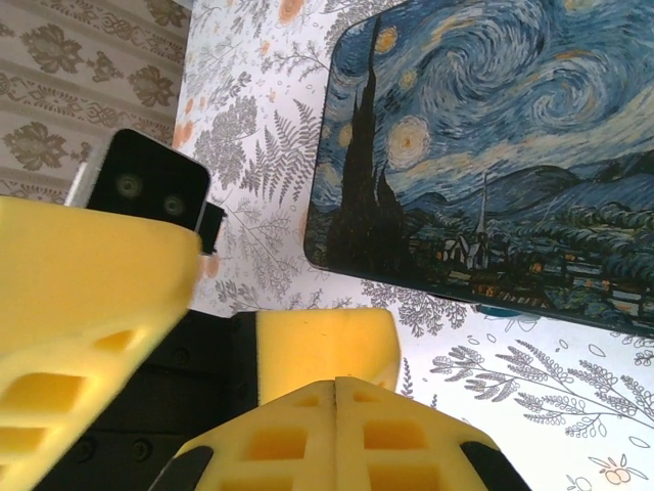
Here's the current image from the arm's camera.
Pixel [127, 235] has a depth from the camera of 6 centimetres.
Of pixel [258, 144] and pixel [591, 357], the one nearer the lens is pixel [591, 357].
Of pixel [584, 383] and pixel [263, 463], the lower depth value goes to pixel [263, 463].
The direct distance between pixel [263, 463] and pixel [43, 34] works out to 72 centimetres.
The distance separating pixel [258, 144] and pixel [591, 357] is roughly 34 centimetres.
